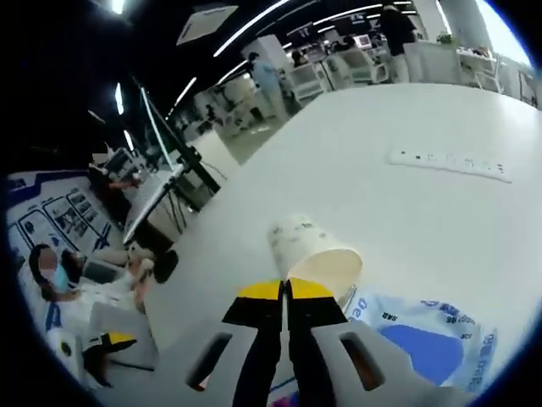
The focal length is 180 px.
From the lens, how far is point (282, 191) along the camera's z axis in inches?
15.29

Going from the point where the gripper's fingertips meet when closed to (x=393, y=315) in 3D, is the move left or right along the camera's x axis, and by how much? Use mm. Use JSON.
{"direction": "right", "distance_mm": 103}

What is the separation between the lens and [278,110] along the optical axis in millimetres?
3341

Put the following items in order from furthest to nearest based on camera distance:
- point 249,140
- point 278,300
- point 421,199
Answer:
point 249,140 > point 421,199 > point 278,300

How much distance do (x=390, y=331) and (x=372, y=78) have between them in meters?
2.742

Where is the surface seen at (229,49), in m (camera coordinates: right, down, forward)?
(-1.391, -3.953, 3.397)

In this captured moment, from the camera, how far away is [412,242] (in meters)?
0.181

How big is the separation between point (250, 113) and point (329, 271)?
4894 mm

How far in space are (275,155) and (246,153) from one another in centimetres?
261.6

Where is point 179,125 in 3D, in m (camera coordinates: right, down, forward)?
(-2.886, -2.065, 4.167)

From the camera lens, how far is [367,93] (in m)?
0.597

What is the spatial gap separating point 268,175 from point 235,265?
0.817 ft

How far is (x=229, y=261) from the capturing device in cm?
30.9

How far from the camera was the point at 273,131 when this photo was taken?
324.7 centimetres

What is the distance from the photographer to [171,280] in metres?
0.346

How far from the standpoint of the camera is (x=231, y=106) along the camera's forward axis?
13.842ft

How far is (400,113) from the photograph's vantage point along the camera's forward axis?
1.282ft

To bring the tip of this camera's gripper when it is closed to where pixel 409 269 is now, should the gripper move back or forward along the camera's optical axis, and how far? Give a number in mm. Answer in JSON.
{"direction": "forward", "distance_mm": 33}

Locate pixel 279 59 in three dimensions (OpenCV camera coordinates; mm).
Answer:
(-62, -3636, 3689)

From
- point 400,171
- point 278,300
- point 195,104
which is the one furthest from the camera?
point 195,104

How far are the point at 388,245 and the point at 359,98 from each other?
0.628m

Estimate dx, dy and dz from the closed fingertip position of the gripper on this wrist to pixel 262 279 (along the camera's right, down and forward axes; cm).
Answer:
(-3.9, 6.8, 12.6)

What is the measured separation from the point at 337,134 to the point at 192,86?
5110mm

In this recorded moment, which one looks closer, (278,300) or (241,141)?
(278,300)

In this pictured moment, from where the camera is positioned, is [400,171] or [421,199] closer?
[421,199]

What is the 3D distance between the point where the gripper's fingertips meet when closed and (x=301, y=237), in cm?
2.7

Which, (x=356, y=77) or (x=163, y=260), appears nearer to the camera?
(x=163, y=260)
